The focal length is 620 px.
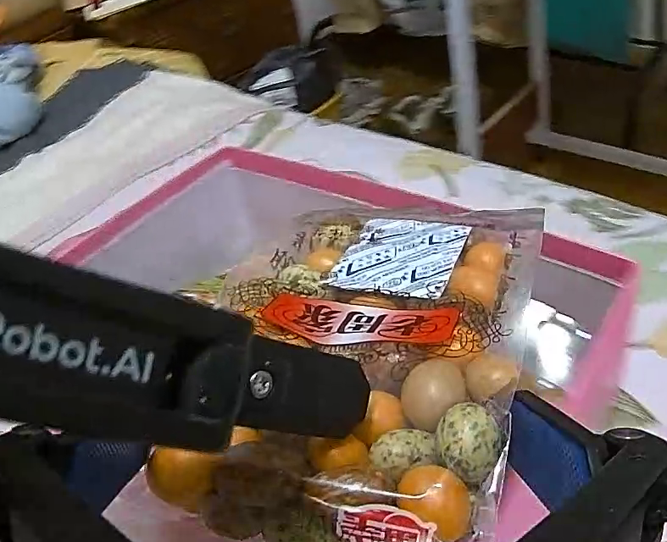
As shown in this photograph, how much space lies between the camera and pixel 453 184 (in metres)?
0.546

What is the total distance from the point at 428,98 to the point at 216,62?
57.4cm

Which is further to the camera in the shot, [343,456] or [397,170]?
[397,170]

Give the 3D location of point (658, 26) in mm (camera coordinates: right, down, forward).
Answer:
(799, -594, 1321)

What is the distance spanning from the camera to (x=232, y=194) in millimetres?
448

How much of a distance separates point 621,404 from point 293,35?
3.853 ft

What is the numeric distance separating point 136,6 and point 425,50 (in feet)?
2.956

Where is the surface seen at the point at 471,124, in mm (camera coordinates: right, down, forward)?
(238, -251, 1054)

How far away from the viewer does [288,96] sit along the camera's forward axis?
1165mm

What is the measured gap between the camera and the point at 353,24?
5.734ft

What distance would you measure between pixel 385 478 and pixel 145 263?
1.052 ft

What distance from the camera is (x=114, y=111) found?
84.2 cm

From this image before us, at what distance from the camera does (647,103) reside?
4.740ft

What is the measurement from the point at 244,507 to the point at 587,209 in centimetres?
43.4

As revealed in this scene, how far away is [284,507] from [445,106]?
1.466 metres

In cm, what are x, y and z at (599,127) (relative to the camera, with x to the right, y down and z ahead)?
(60.4, -32.3, 132.3)

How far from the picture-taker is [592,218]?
0.475 m

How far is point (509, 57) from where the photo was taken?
1.494 m

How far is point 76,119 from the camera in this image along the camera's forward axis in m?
0.847
